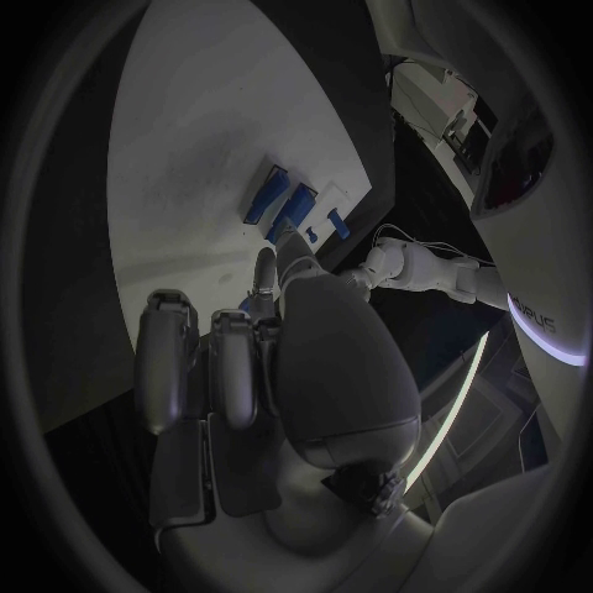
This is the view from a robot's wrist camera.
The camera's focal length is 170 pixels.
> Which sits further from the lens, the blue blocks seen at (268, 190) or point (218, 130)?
The blue blocks seen at (268, 190).
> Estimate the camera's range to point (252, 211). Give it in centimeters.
Around 15.4 centimeters.
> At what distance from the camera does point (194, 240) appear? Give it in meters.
Around 0.144 meters.
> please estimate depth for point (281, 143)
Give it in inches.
Around 4.9 inches.
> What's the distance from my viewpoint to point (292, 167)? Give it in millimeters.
Around 153 millimeters.
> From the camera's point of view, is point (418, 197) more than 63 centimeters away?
Yes.
